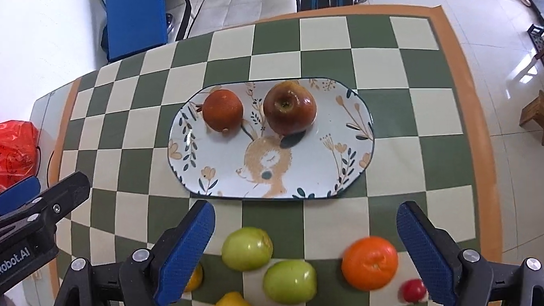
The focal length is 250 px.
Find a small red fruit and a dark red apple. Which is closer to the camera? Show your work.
Small red fruit: at (412, 291), depth ≈ 23.2 cm
Dark red apple: at (289, 105), depth ≈ 27.7 cm
Compare the depths: 23.2 < 27.7
Closer to the camera: small red fruit
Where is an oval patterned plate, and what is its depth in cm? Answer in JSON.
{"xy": [253, 163], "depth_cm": 31.5}
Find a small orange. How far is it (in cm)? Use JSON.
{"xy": [370, 262], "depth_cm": 23.0}
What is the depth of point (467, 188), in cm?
28.3
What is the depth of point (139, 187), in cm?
32.4
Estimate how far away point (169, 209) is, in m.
0.309
